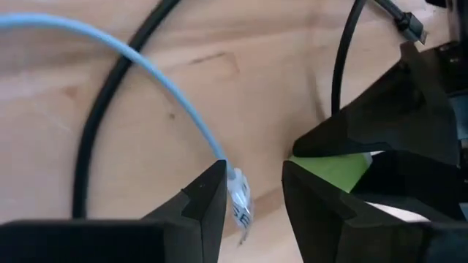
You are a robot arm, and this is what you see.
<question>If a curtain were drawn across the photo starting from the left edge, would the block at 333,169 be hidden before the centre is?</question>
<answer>no</answer>
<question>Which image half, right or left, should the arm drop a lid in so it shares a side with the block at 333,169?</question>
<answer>right</answer>
